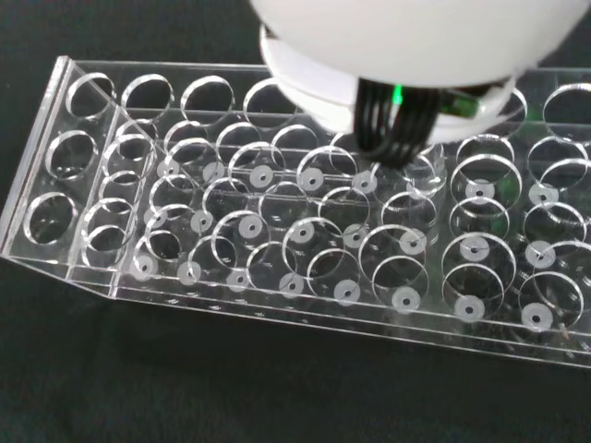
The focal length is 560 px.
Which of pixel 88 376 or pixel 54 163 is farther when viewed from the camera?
pixel 88 376

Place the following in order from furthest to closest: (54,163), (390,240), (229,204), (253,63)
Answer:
1. (253,63)
2. (229,204)
3. (390,240)
4. (54,163)

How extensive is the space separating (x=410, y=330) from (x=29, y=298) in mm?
178

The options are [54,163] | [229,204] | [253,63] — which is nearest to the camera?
[54,163]

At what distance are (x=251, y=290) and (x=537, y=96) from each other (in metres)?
0.134

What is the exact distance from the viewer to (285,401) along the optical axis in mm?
225

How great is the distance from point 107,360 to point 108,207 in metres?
0.067

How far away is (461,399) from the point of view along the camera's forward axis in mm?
210

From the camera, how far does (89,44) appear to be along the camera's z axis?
0.314m

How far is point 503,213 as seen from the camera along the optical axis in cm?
22.2

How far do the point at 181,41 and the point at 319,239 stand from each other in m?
0.138

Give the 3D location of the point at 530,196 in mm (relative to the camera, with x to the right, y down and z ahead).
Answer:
(91, -10, 222)

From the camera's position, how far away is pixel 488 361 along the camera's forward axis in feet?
0.694

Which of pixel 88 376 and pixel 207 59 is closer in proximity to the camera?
pixel 88 376

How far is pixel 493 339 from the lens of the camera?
213mm

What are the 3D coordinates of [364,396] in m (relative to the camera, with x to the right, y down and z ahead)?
(0.025, 0.067, 0.218)

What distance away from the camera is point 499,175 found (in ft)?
0.754

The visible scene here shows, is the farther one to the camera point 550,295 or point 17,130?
point 17,130

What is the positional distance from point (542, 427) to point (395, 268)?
0.251 ft

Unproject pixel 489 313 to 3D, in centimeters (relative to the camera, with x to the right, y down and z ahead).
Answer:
(7.3, 3.5, 21.5)

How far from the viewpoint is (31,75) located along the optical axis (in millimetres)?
317

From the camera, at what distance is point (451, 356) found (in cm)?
21.5
